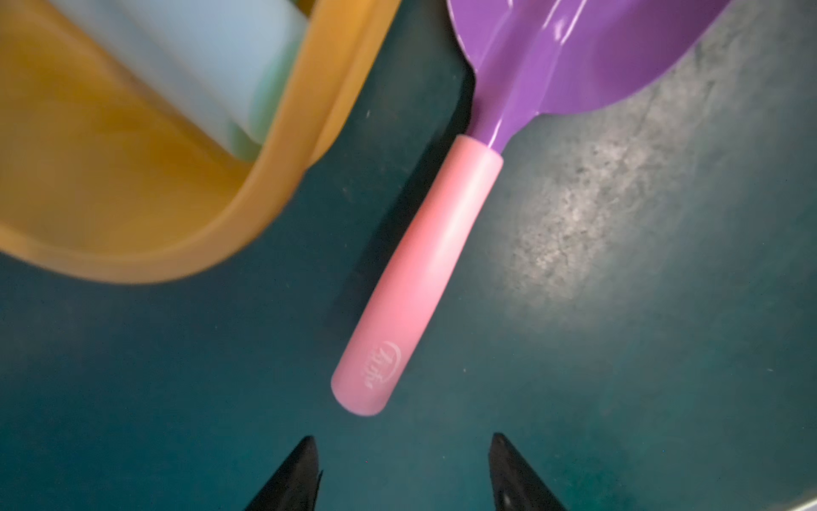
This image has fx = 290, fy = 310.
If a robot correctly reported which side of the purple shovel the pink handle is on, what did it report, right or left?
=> left
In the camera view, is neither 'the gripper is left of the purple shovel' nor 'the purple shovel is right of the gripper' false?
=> yes
